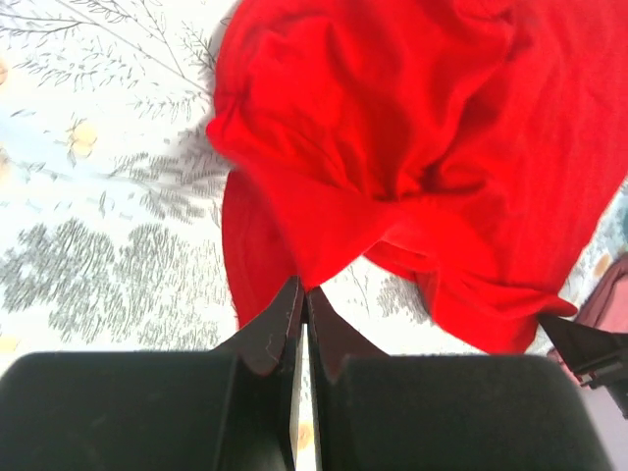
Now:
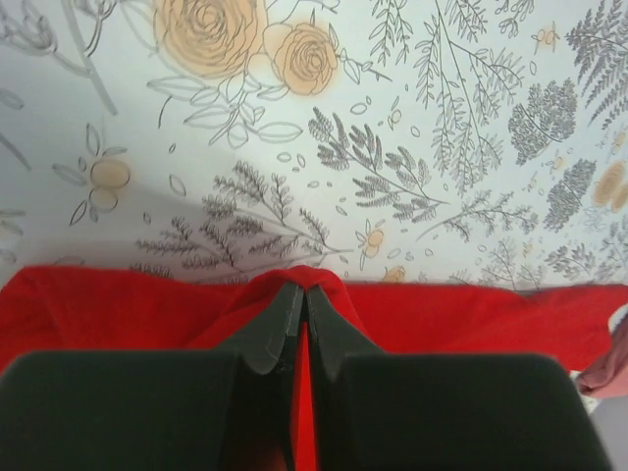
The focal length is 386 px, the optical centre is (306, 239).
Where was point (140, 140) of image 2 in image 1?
out of view
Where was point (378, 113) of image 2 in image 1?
out of view
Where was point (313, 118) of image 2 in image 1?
out of view
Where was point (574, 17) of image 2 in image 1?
out of view
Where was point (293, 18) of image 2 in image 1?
out of view
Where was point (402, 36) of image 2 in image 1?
out of view
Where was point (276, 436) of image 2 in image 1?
on the gripper
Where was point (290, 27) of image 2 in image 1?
out of view
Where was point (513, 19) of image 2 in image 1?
out of view
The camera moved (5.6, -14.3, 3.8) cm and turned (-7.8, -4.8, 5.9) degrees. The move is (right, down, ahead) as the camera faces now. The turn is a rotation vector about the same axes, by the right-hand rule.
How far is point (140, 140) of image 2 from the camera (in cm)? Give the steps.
Same point in image 1: out of view, so can't triangulate
Depth by eye ≈ 13.8 cm
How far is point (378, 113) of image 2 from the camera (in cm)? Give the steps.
Same point in image 1: out of view, so can't triangulate
Depth by eye ≈ 18.3 cm
